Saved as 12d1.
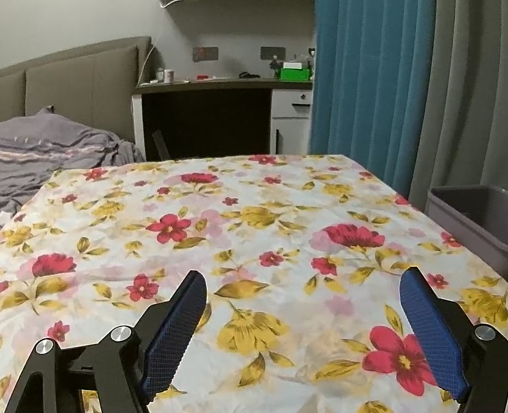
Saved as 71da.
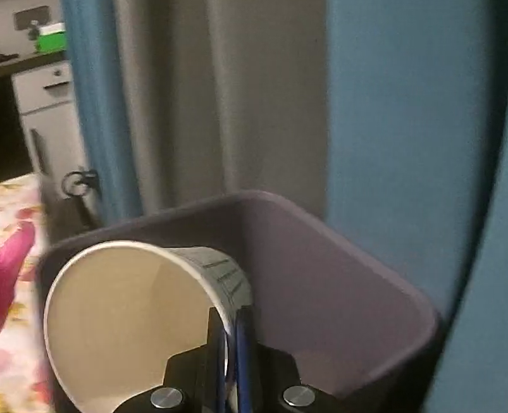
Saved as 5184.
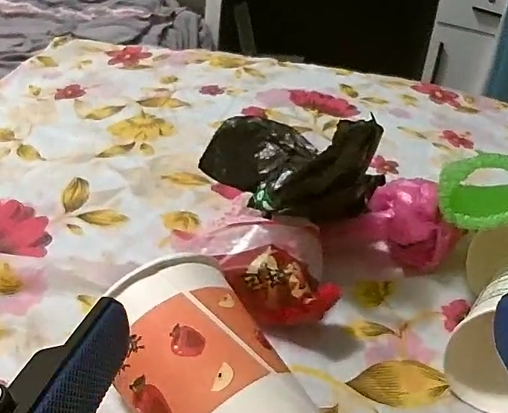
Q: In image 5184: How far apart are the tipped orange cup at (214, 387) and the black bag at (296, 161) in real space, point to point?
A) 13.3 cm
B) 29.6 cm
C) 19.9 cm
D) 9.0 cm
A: A) 13.3 cm
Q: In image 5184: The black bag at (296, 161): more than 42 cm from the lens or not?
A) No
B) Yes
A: A) No
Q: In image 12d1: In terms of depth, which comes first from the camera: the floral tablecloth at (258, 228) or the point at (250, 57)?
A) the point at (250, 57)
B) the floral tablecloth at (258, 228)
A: B) the floral tablecloth at (258, 228)
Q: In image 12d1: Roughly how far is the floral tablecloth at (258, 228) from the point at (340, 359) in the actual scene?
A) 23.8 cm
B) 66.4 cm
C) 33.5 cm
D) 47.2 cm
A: A) 23.8 cm
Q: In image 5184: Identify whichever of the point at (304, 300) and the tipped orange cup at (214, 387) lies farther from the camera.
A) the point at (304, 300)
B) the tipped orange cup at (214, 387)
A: A) the point at (304, 300)
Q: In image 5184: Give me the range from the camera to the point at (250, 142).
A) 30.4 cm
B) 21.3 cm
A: A) 30.4 cm
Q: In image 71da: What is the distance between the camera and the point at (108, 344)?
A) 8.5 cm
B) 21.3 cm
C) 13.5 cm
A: C) 13.5 cm
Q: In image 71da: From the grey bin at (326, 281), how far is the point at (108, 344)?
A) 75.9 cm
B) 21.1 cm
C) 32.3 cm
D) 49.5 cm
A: B) 21.1 cm
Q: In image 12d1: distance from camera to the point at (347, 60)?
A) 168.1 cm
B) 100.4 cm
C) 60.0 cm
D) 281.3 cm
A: B) 100.4 cm
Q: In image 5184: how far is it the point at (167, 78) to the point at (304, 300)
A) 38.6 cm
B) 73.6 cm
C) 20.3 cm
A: A) 38.6 cm
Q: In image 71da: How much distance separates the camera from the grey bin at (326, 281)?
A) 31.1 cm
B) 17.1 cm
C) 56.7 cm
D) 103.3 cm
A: A) 31.1 cm
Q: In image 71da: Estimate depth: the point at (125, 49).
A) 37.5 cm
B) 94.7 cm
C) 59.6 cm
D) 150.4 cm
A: A) 37.5 cm
